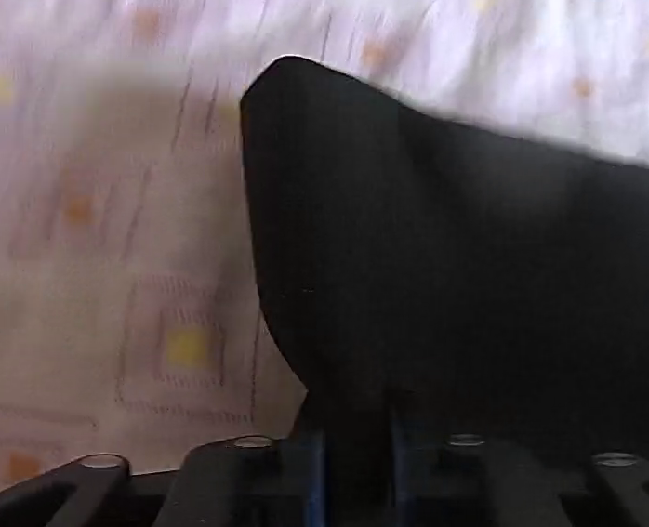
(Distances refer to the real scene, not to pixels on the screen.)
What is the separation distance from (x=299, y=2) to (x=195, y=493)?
22.1 cm

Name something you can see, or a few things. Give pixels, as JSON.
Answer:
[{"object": "black pants", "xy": [602, 300]}]

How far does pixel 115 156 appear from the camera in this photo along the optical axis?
0.727ft

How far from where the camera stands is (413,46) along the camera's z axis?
26.1 cm

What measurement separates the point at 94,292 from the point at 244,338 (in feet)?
0.157

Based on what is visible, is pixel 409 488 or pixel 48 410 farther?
pixel 48 410

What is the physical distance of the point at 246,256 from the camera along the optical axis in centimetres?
21.3

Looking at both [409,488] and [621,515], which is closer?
[621,515]

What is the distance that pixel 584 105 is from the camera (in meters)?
0.264

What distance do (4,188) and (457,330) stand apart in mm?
151

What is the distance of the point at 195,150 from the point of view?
22.7 cm

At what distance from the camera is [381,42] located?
0.852 feet

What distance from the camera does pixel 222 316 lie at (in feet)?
0.671

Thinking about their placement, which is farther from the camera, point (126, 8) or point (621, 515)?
point (126, 8)

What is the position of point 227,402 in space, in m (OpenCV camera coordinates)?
(-0.028, 0.040, 0.194)

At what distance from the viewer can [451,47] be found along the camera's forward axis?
26.4 cm

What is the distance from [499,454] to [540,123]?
184 mm

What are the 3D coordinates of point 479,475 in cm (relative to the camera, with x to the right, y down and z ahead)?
(2.2, 3.1, 9.7)
